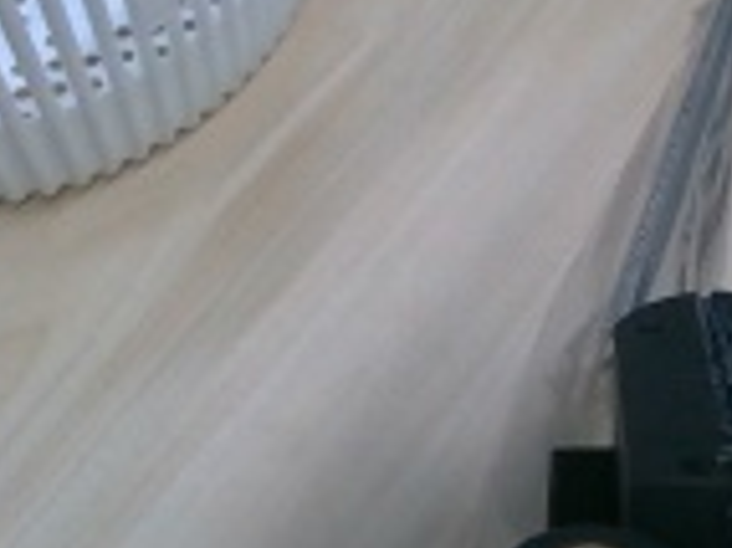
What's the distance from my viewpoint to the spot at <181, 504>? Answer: 9.6 inches
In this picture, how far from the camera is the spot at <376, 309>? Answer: 10.5 inches
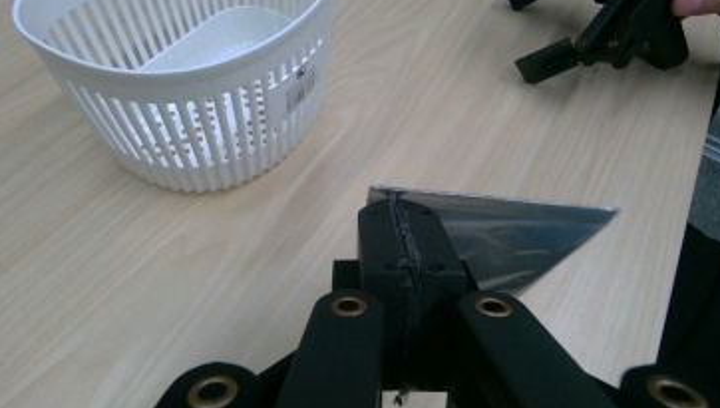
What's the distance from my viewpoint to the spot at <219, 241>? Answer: 9.7 inches
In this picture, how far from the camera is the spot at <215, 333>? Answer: 8.6 inches
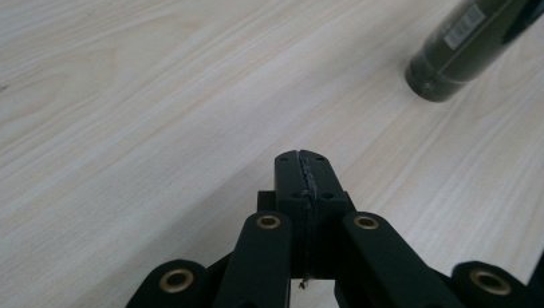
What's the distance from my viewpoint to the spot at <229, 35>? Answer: 7.5 inches
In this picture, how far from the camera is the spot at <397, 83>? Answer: 7.6 inches
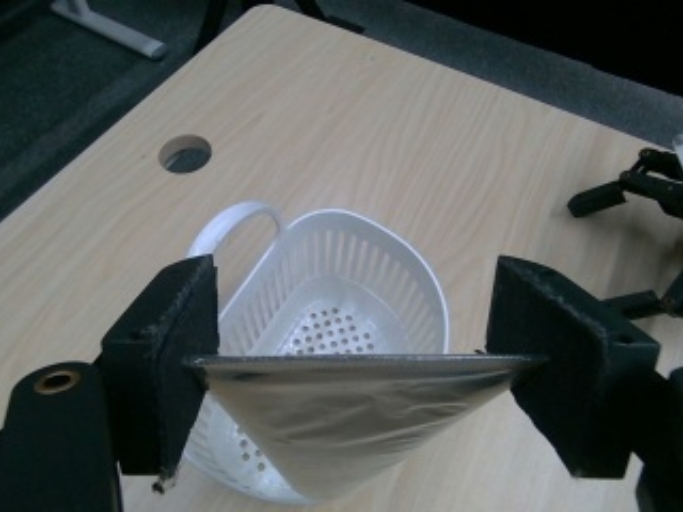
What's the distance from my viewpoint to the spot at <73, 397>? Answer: 2.4 inches
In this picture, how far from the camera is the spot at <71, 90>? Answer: 55.4 inches
